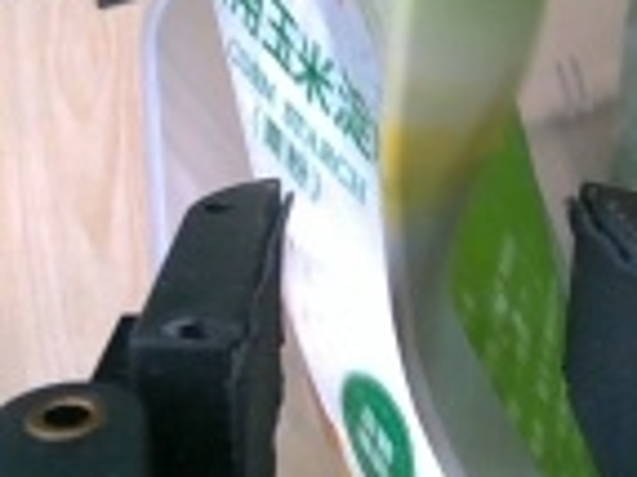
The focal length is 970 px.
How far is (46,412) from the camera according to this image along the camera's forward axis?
0.071 metres

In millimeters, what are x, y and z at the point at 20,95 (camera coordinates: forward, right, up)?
(366, -113, 54)

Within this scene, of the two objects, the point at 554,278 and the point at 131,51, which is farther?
the point at 131,51

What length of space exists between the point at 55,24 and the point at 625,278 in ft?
1.092

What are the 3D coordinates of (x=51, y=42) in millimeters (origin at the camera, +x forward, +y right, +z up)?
(377, -104, 77)

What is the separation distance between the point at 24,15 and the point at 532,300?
290 millimetres

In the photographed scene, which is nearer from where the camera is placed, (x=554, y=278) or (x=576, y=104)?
(x=554, y=278)

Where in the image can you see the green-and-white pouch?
(371,100)

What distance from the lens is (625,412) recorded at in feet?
0.293

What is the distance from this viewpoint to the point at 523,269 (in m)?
0.169

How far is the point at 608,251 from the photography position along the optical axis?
0.302 feet

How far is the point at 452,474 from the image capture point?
0.160 m

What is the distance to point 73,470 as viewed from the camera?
6.5cm

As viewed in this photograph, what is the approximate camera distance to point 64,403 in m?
0.071

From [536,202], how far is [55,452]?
12.5 centimetres

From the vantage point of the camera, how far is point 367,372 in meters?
0.164
